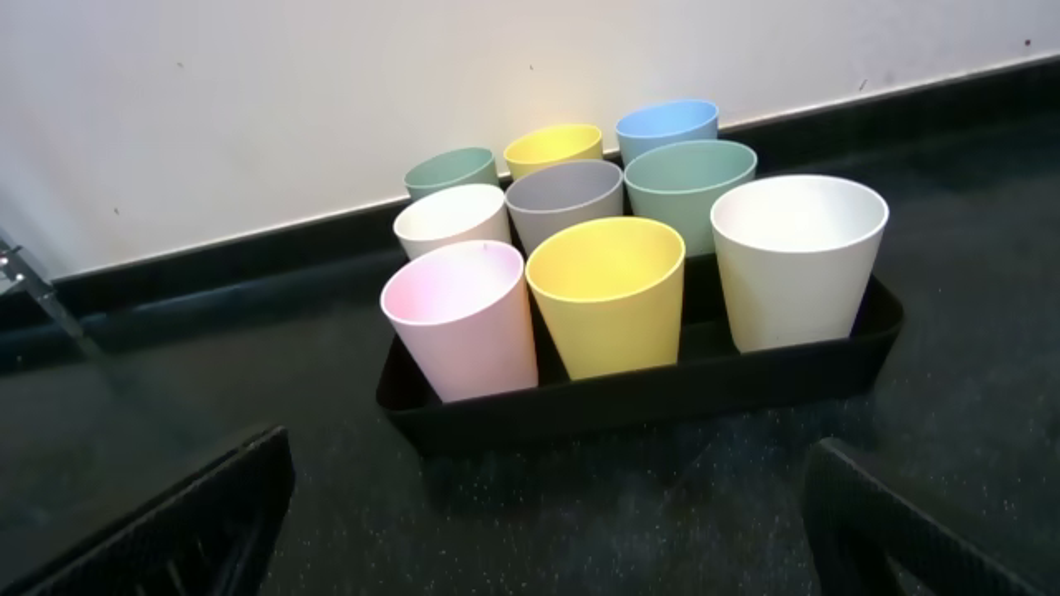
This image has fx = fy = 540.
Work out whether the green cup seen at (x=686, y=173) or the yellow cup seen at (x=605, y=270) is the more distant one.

the green cup

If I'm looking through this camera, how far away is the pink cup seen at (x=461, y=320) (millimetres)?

244mm

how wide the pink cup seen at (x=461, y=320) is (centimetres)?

6.7cm

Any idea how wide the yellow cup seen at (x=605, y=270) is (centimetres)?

6.6cm

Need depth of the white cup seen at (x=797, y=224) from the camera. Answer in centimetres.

28.6cm

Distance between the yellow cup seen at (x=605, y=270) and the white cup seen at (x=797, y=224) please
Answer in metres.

0.105m

